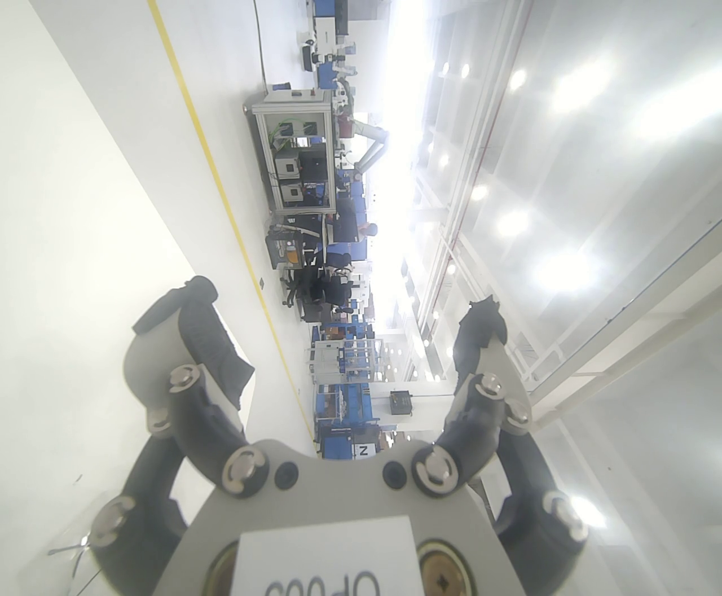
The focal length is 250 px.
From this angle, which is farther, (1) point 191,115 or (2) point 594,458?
(2) point 594,458

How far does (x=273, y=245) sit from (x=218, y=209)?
1200 mm

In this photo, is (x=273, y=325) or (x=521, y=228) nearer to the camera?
(x=273, y=325)

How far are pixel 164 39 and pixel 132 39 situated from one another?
314 millimetres

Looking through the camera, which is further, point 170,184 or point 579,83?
point 579,83

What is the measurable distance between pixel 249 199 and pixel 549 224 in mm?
4586

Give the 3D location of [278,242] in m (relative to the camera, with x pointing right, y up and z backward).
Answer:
(-0.890, 0.685, -3.239)

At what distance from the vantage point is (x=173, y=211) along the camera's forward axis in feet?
5.00

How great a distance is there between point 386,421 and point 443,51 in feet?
27.02

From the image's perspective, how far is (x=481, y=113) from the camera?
4784mm

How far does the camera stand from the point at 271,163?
9.792 feet

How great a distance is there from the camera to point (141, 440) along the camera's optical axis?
0.40 metres

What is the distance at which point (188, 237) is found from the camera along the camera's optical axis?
1655mm

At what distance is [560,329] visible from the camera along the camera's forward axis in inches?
164.94

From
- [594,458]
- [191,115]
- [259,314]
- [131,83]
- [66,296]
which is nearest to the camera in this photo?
[66,296]

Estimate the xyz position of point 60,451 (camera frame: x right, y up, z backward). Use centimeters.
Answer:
(-33.3, -18.0, -29.2)

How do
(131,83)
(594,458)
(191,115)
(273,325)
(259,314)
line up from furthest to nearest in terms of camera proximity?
(594,458), (273,325), (259,314), (191,115), (131,83)

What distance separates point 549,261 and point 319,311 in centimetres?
408.3

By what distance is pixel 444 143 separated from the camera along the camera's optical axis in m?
5.85

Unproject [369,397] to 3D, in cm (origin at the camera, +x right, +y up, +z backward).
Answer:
(55.2, -248.4, -618.3)

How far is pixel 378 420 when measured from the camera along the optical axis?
610.3cm

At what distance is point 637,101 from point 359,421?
22.346ft

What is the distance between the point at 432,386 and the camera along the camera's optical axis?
6419 mm
